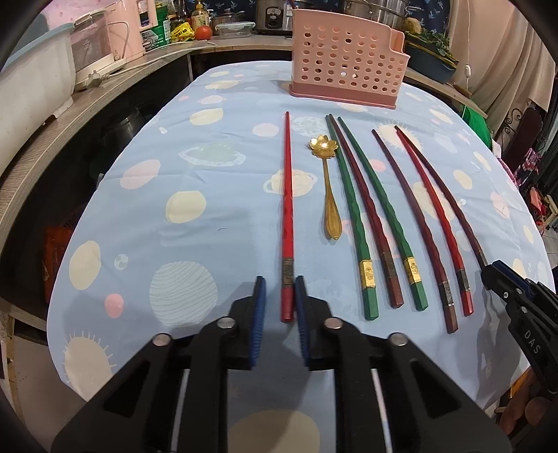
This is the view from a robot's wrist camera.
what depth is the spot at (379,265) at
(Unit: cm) 13.7
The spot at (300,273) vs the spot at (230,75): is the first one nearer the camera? yes
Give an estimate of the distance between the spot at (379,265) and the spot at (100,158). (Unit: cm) 64.4
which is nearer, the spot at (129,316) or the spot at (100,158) spot at (129,316)
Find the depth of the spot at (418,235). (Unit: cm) 15.1
